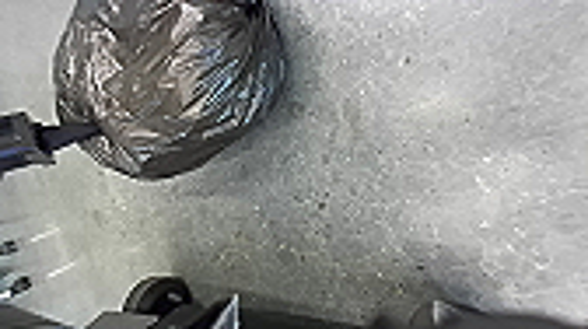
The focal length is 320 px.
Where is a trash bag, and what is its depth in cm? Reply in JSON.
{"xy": [169, 75], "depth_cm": 33.7}
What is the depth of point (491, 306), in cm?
38.6
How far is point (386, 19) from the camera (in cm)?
38.6
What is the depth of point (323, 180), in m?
0.478
